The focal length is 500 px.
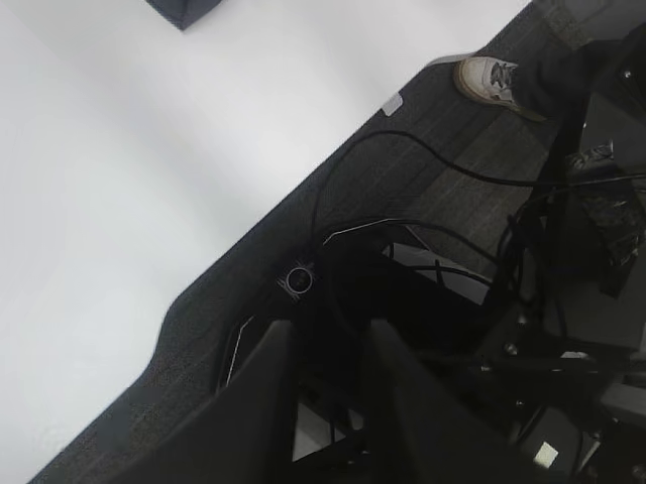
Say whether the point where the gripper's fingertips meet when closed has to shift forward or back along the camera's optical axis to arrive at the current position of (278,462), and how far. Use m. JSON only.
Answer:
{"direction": "back", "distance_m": 0.032}

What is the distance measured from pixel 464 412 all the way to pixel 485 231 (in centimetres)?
126.8

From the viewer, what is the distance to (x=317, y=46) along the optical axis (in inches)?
17.51

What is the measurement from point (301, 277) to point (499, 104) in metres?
0.718

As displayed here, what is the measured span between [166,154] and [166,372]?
808mm

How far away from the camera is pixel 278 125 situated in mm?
430

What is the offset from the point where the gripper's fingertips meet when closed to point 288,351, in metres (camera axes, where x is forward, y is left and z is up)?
(-0.019, 0.010, 0.010)

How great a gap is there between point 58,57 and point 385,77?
0.272 meters

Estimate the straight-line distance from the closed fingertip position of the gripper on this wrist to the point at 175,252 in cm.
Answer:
30.4

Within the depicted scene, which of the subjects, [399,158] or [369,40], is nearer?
[369,40]

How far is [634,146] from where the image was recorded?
1.606ft

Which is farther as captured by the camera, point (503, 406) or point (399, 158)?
point (399, 158)

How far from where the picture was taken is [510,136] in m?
1.333

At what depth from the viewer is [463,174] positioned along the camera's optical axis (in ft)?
4.220

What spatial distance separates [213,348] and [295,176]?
78.1cm

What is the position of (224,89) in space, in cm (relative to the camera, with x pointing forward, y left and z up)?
(42.1, 8.3, 11.5)

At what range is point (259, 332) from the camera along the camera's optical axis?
104.2cm

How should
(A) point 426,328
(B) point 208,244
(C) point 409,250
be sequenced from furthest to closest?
(C) point 409,250
(A) point 426,328
(B) point 208,244

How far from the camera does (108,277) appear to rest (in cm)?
38.5

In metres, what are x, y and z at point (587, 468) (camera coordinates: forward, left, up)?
(0.367, -0.194, -0.178)

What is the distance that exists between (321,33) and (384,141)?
809 mm

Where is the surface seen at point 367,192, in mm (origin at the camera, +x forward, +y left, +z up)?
(1216, -110, 83)

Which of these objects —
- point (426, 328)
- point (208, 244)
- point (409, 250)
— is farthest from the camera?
point (409, 250)

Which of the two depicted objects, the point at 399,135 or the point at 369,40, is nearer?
the point at 369,40

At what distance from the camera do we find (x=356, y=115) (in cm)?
44.9

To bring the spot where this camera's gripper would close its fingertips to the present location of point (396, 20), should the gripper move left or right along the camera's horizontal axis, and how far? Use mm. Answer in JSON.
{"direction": "right", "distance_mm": 65}

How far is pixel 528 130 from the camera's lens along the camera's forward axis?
1.346 meters
